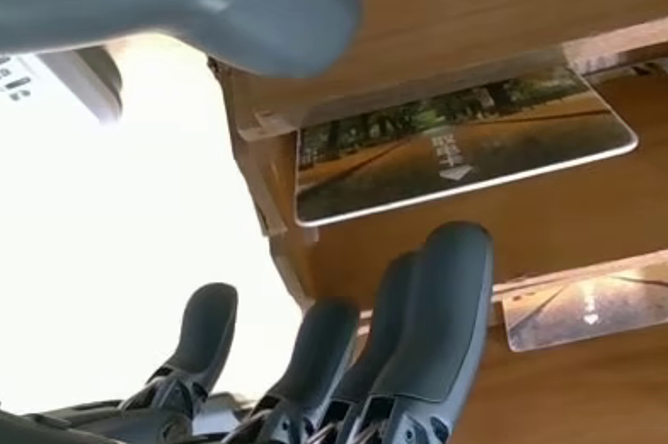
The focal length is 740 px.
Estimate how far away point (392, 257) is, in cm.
18.6
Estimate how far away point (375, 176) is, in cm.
12.7
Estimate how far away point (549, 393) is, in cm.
23.9
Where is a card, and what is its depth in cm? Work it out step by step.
Location: (476, 138)
Endpoints: (296, 180), (610, 106)
Apparent size = √((610 − 296)² + (180 − 106)²) = 323 px
Physical size ≈ 5.6 cm
Depth = focal length × physical size ÷ apparent size = 740 × 5.6 ÷ 323 = 12.8 cm
